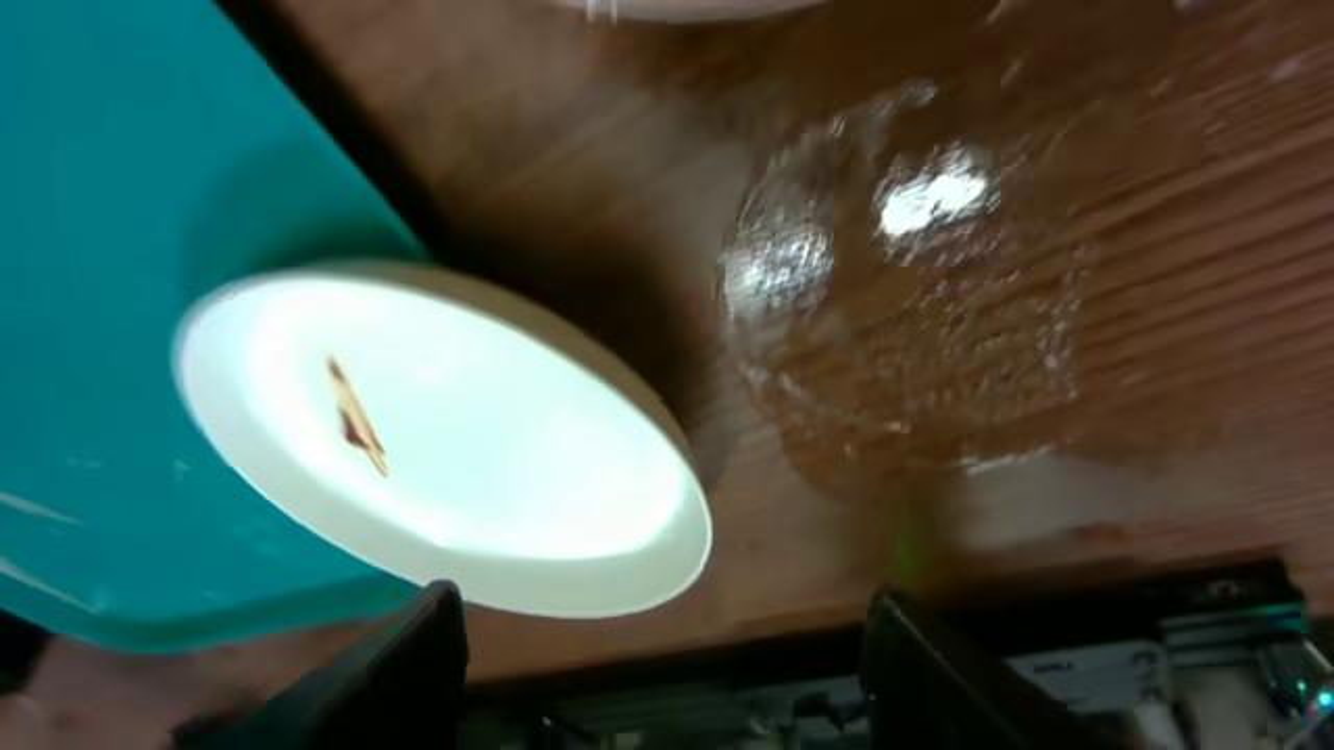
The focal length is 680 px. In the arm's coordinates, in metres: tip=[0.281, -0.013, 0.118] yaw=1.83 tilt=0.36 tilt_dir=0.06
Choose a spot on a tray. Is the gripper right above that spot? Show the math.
Tray: at (126, 271)
Where the gripper would land: (698, 176)
Error right in the picture ~ -0.191 m
Error up in the picture ~ -0.044 m
Picture right, in the arm's axes = (cos(yaw), sin(yaw)) = (cos(1.83), sin(1.83)) = (-0.256, 0.967)
Picture up, in the arm's axes = (-sin(yaw), cos(yaw)) = (-0.967, -0.256)
Move = error right * picture right + error up * picture up = -0.191 * (-0.256, 0.967) + (-0.044) * (-0.967, -0.256) = (0.091, -0.173) m
Target = tip + move = (0.281, -0.013) + (0.091, -0.173) = (0.372, -0.186) m
Distance to move = sqrt(0.091**2 + (-0.173)**2) = 0.195 m
Lined up (within 0.02 m)? 0.195 >= 0.02, so no
